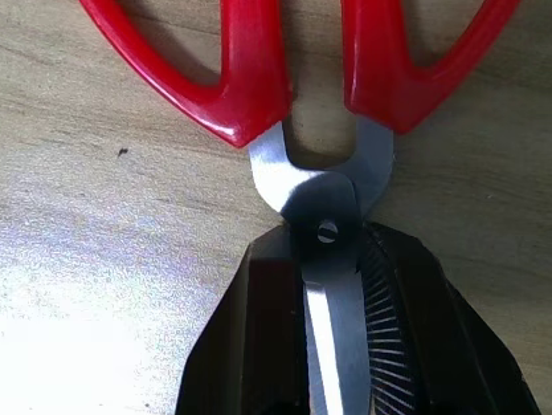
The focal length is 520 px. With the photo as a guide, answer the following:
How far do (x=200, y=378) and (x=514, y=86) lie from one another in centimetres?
7.9

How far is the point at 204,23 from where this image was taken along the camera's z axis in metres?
0.095

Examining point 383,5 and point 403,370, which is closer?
point 403,370

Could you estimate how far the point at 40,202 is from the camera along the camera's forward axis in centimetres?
10.4

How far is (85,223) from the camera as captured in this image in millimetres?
105

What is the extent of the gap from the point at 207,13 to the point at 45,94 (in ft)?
0.112

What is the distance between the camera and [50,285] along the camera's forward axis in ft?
0.356

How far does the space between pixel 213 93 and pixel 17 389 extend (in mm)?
76

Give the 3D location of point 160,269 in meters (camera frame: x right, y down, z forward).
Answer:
(-0.024, 0.013, 0.108)

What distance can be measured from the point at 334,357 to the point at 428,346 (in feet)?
0.142

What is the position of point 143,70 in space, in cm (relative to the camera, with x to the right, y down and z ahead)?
(-2.4, -2.5, 9.5)

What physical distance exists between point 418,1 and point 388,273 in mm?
51

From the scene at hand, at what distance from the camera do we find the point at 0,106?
0.098 meters

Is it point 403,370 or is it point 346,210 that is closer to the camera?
point 403,370

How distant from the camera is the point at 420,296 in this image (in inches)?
2.86

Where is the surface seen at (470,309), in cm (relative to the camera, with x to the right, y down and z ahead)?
(2.8, 1.5, 7.5)

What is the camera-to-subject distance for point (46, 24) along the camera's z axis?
0.095 meters

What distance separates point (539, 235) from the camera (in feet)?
0.351

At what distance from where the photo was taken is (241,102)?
0.315 feet

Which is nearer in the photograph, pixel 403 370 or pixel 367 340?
pixel 403 370

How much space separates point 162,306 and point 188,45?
0.053m
